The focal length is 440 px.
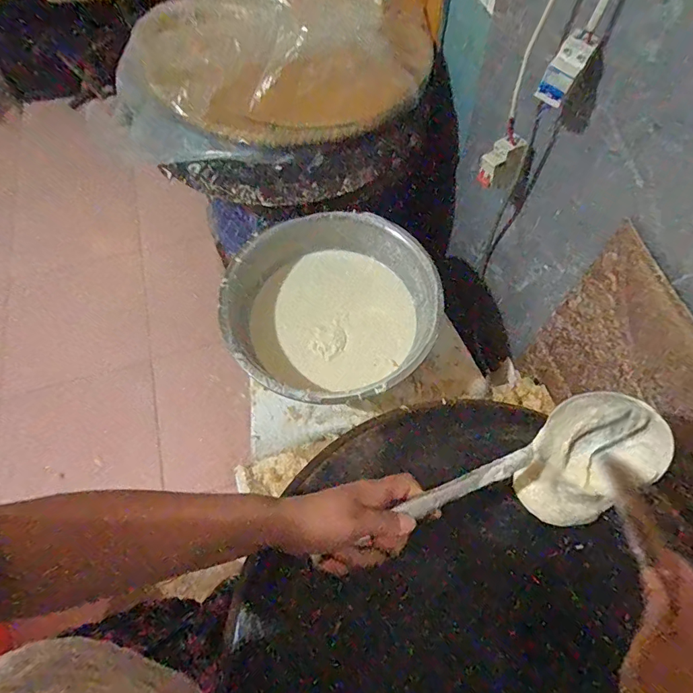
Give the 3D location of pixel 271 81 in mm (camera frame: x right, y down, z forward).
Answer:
(-131, -465, 755)

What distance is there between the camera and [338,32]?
818mm

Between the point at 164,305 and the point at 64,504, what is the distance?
422mm

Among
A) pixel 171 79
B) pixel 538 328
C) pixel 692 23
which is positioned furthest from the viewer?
pixel 538 328

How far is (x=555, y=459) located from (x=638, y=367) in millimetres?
243

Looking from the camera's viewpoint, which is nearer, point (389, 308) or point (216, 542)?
point (216, 542)

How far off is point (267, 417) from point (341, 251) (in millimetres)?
373

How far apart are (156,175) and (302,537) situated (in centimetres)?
73.3

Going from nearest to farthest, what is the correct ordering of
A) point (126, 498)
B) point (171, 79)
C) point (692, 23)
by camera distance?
point (126, 498)
point (692, 23)
point (171, 79)

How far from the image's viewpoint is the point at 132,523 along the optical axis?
353 millimetres

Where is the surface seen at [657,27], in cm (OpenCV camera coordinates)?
(32.4, -33.2, 43.7)

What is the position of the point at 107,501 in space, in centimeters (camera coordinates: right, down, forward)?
(-18.6, 12.0, 35.1)

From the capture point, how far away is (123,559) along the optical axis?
1.166ft

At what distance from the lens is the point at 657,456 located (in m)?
0.41

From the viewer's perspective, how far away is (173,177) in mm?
840

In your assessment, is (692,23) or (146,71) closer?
(692,23)

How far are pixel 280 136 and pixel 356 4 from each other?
31.5 centimetres

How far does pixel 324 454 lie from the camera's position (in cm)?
54.6

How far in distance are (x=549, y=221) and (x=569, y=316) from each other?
0.543 ft

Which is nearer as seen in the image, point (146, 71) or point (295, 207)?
point (146, 71)

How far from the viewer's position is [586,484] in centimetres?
44.1

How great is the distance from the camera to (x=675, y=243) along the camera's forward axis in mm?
503

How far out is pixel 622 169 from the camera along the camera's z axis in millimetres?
544
